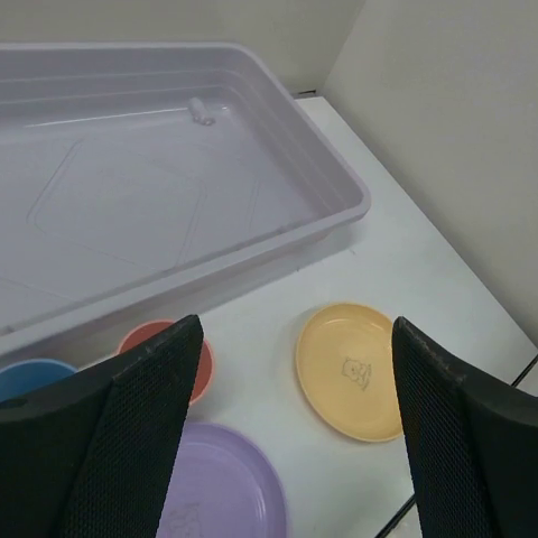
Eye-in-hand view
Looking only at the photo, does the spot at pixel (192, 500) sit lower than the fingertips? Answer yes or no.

yes

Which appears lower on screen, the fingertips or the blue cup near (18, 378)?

the blue cup near (18, 378)

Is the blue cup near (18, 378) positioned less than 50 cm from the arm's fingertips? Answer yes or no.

yes

